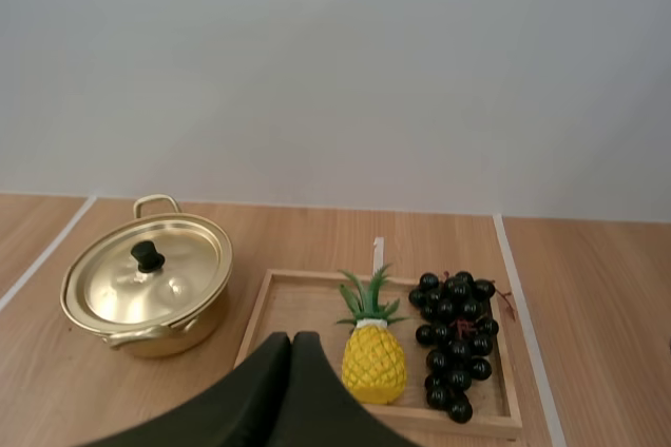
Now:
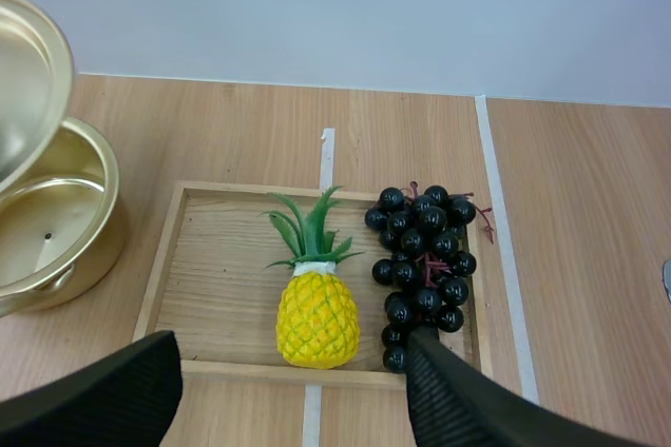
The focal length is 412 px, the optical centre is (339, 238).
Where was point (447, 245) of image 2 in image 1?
[473, 308]
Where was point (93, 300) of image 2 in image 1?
[198, 354]
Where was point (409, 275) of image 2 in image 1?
[445, 333]
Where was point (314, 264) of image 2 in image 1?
[371, 320]
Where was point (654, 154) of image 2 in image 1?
[649, 256]
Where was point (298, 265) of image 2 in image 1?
[358, 321]
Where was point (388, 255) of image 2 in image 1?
[428, 323]
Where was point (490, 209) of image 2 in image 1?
[510, 293]
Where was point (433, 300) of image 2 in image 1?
[464, 350]
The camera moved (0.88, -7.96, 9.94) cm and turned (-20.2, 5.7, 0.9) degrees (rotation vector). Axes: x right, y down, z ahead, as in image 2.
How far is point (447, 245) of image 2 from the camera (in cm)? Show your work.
Same point in image 1: (473, 308)
Lens distortion: small
Corrected for the turn = (473, 308) rotated by (20.2, -5.7, -0.9) degrees = (429, 159)
Parallax in y = 159 − 245 = -86 px
Pixels from centre = 159 − 238 = -79 px
Depth = (focal length × move down − pixels from centre × move ahead) ÷ parallax = (412 × (-7.96) − (-79) × 9.94) ÷ (-86) = (-3279.52 − (-785.26)) ÷ (-86) = -2494.26 ÷ (-86) = 29.0 cm
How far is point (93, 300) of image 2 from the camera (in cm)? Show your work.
Same point in image 1: (198, 354)
Lens distortion: small
Corrected for the turn = (198, 354) rotated by (20.2, -5.7, -0.9) degrees = (157, 210)
Parallax in y = 210 − 300 = -90 px
Pixels from centre = 210 − 238 = -28 px
Depth = (focal length × move down − pixels from centre × move ahead) ÷ parallax = (412 × (-7.96) − (-28) × 9.94) ÷ (-90) = (-3279.52 − (-278.32)) ÷ (-90) = -3001.2 ÷ (-90) = 33.3 cm
